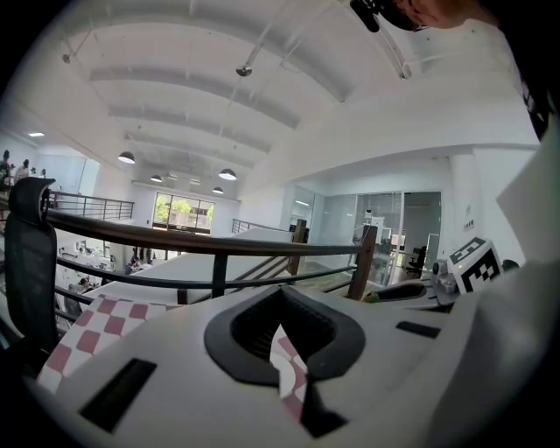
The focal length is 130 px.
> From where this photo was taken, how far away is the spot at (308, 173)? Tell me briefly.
The spot at (308, 173) sits 251 cm from the camera.
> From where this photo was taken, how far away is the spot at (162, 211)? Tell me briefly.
The spot at (162, 211) sits 513 cm from the camera.
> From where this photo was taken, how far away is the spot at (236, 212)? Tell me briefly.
The spot at (236, 212) sits 655 cm from the camera.
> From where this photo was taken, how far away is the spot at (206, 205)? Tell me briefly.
The spot at (206, 205) sits 593 cm from the camera.
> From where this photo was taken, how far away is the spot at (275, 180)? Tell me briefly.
The spot at (275, 180) sits 363 cm from the camera.
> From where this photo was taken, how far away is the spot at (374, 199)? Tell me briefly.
The spot at (374, 199) sits 311 cm from the camera.
